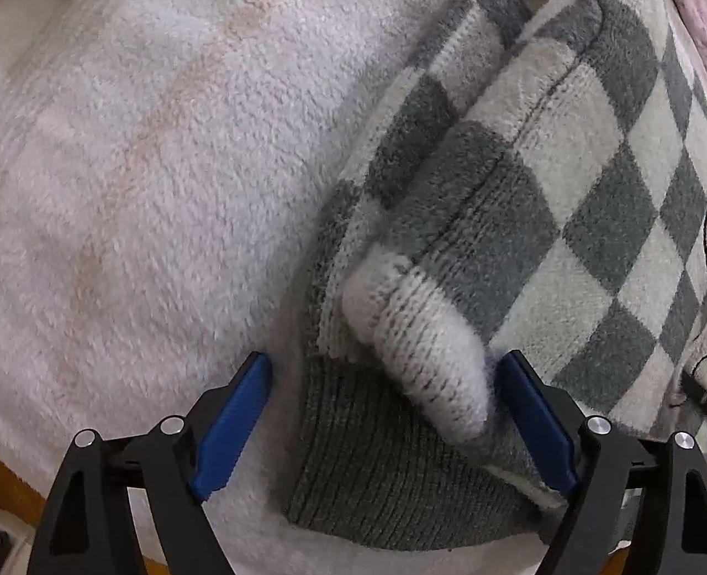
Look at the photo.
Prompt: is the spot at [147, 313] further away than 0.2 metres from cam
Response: nope

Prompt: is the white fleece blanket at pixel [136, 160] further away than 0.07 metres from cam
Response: yep

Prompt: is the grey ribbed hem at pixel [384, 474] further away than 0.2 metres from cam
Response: nope

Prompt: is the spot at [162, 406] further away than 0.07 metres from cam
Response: yep

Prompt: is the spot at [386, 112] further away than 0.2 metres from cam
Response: nope

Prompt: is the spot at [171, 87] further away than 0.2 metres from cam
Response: nope

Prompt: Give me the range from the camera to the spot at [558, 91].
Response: The distance between the lens and the spot at [558, 91] is 0.09 metres.

